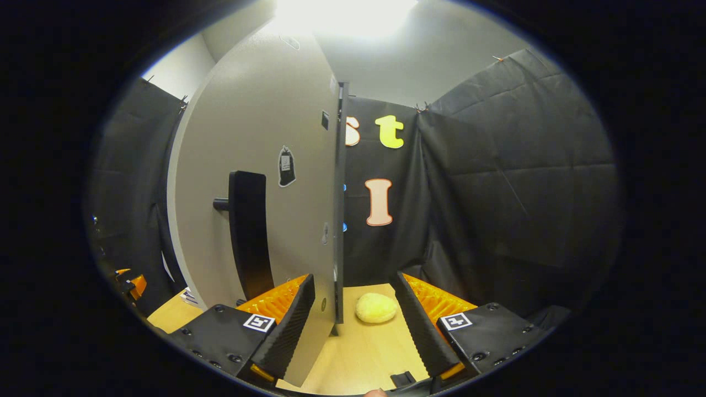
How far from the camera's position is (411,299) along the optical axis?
0.309 feet

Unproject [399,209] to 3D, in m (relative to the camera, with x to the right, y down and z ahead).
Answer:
(0.249, 0.045, 0.941)

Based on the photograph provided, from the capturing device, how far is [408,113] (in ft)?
3.265

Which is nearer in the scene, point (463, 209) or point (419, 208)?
point (463, 209)

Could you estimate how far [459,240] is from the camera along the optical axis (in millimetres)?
710

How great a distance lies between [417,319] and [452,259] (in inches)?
33.96

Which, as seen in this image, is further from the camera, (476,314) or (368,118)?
(368,118)

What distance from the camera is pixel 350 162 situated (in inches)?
34.24

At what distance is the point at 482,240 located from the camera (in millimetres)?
570

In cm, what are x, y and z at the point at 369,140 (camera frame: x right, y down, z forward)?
(8.6, -39.1, 91.0)

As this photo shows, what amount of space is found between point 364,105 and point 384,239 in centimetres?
90.6

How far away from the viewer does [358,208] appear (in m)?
0.875

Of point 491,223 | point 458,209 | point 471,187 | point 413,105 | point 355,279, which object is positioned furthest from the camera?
point 413,105

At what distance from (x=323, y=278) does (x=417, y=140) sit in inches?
40.20

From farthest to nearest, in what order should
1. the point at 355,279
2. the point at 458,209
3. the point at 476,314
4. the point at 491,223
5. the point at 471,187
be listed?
1. the point at 355,279
2. the point at 458,209
3. the point at 471,187
4. the point at 491,223
5. the point at 476,314

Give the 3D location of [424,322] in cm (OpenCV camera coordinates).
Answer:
(3.7, 7.2, 6.6)

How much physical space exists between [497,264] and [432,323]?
70.2cm

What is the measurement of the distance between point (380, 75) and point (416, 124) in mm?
477

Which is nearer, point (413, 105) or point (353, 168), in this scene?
point (353, 168)

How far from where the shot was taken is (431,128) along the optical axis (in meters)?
0.877

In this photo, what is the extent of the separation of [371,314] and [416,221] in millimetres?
626

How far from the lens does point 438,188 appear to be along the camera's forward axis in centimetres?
86.3

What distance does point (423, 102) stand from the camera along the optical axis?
1.008 meters
